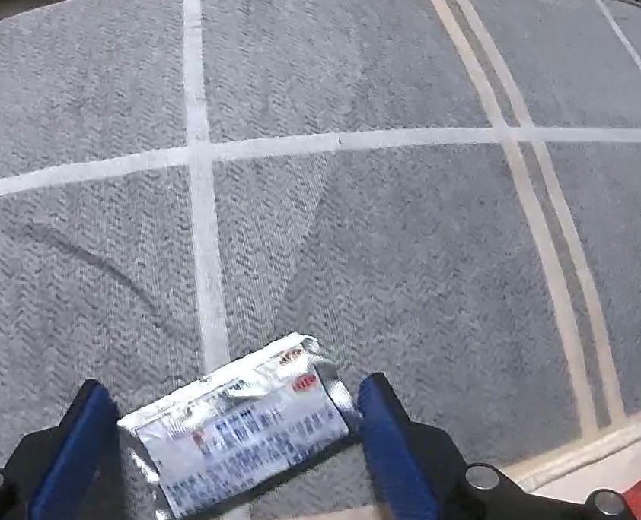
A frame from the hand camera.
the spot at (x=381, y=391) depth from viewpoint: 11 centimeters
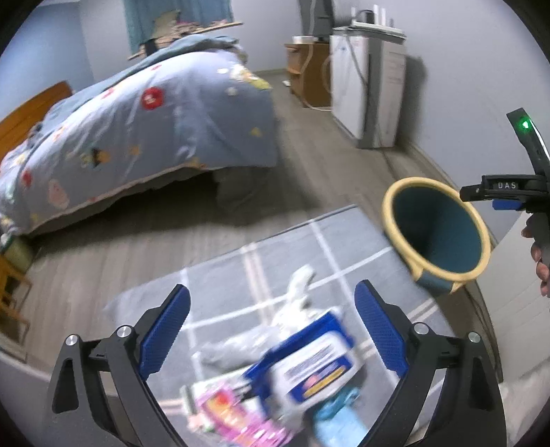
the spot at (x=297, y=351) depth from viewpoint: 20 centimeters
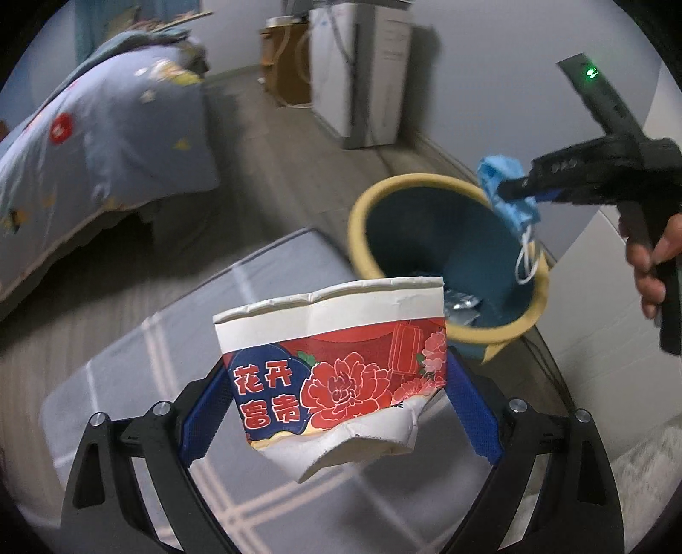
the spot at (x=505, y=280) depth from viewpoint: 34 centimeters
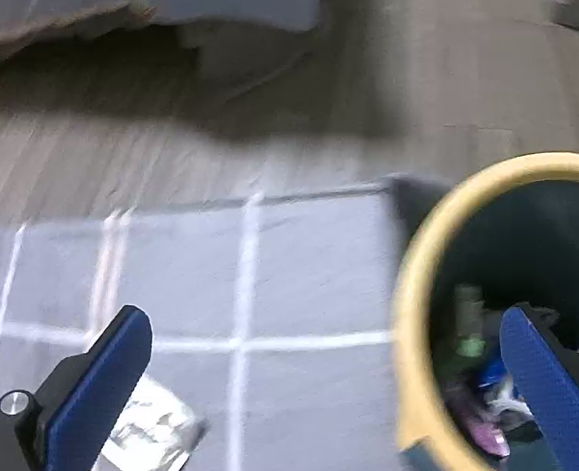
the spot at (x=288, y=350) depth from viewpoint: 29 centimeters
